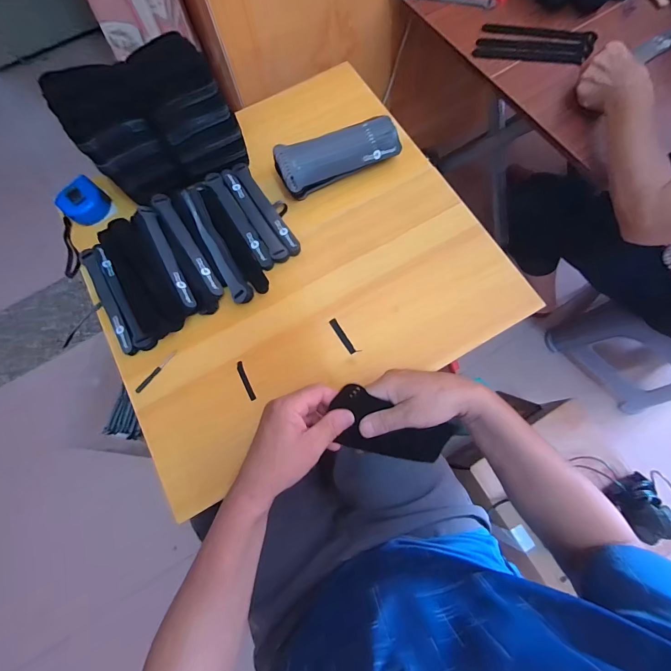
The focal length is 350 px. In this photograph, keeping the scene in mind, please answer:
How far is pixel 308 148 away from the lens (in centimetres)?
54.6

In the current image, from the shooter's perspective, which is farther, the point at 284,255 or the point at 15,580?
the point at 15,580

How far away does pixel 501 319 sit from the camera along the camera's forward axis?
494 millimetres

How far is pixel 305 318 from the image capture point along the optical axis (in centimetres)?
53.2

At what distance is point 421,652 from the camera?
28.2cm

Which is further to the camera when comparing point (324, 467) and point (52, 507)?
point (52, 507)

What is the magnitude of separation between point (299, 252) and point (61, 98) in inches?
13.49

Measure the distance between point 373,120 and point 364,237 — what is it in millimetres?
187

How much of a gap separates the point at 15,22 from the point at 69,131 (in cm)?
148.8

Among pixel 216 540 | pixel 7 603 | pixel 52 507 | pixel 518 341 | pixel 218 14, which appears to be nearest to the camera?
pixel 216 540

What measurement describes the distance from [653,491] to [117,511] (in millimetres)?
2069

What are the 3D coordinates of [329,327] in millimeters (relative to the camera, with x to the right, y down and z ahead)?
(-9, -12, 524)

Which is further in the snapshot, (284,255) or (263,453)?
(284,255)

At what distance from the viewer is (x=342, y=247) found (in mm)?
564

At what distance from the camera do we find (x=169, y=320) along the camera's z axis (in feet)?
1.68

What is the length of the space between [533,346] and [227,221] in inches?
35.81

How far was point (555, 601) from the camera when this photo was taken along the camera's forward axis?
0.29 meters

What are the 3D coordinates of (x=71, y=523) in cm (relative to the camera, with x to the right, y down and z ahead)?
(-119.3, 84.8, 158.9)

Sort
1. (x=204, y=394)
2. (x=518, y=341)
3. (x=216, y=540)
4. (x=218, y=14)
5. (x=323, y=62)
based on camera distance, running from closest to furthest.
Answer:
(x=216, y=540), (x=204, y=394), (x=218, y=14), (x=323, y=62), (x=518, y=341)

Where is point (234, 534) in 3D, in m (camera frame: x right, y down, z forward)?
(-0.092, 0.181, 0.317)

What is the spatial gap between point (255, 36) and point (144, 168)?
0.33 metres

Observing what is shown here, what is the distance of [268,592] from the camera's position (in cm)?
51.8

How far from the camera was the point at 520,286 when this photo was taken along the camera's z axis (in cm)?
50.9
